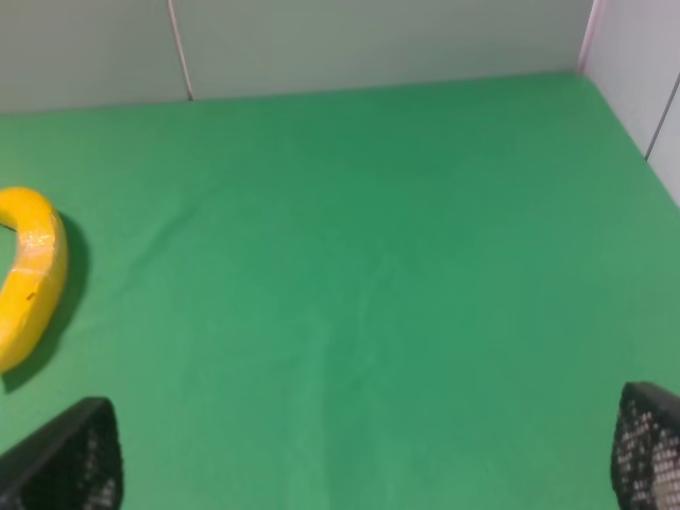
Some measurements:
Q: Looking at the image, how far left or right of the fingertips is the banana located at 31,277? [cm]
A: Left: 21 cm.
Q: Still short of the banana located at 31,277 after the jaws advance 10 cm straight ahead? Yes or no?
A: Yes.
